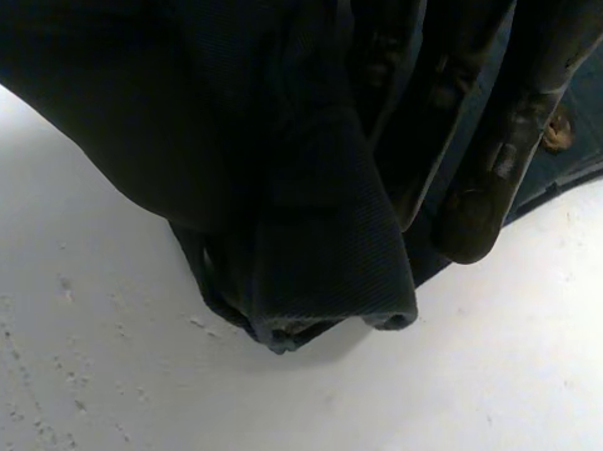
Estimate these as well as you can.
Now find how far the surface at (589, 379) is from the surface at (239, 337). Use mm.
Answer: Roughly 127 millimeters in a straight line.
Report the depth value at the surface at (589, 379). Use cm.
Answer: It's 16.7 centimeters away.
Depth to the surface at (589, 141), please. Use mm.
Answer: It's 208 millimeters away.
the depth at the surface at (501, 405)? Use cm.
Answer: 14.7 centimeters from the camera.
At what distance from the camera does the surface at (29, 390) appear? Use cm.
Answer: Somewhere near 10.3 centimeters.
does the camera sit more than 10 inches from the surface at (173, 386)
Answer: No
